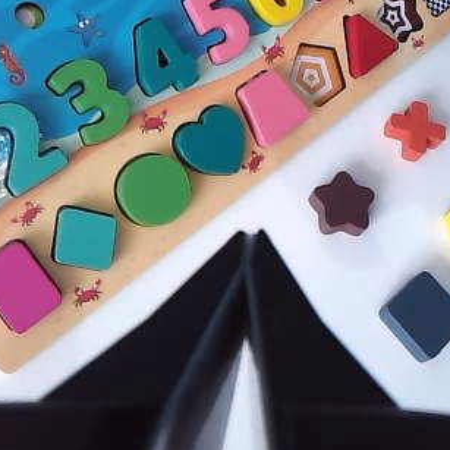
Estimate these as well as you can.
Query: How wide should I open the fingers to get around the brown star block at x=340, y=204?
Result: 0.032 m
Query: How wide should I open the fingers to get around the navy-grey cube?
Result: 0.035 m
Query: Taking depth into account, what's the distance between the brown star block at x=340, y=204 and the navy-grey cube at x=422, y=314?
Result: 0.070 m
